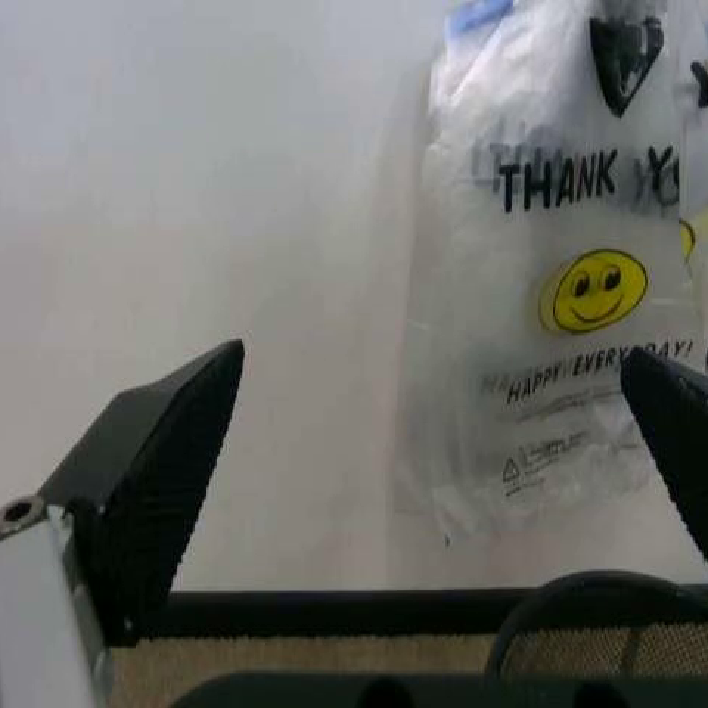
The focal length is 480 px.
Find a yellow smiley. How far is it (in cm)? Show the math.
Pixel: (604, 283)
Edges: (575, 260), (608, 325)
Apparent span = sqrt((608 - 575)^2 + (325 - 260)^2) = 73 px
True span ≈ 6.9 cm
Distance from the camera = focal length * true span / apparent span = 480 * 6.9 / 73 = 45.4 cm
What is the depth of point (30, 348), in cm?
45.7
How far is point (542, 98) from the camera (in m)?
0.391
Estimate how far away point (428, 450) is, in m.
0.433
